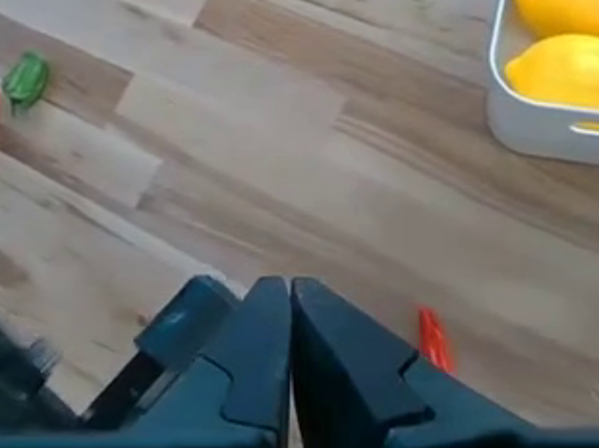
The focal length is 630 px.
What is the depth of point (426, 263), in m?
0.338
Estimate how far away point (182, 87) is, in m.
0.406
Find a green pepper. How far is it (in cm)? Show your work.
Location: (26, 80)
Edge pixels: (10, 101), (45, 61)
Span in the image = √((45 − 10)² + (101 − 61)²) = 53 px
Physical span ≈ 3.6 cm
Distance from the camera = focal length × physical span / span in the image = 630 × 3.6 / 53 = 42.8 cm
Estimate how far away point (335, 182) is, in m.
0.363
